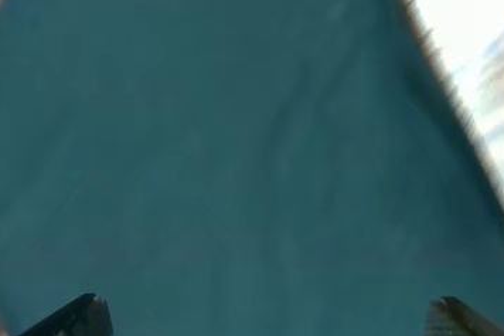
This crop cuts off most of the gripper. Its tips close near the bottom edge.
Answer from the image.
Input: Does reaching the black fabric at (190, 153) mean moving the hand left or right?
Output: left
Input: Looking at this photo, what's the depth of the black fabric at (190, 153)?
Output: 10.7 inches
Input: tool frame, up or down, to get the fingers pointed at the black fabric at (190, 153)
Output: down
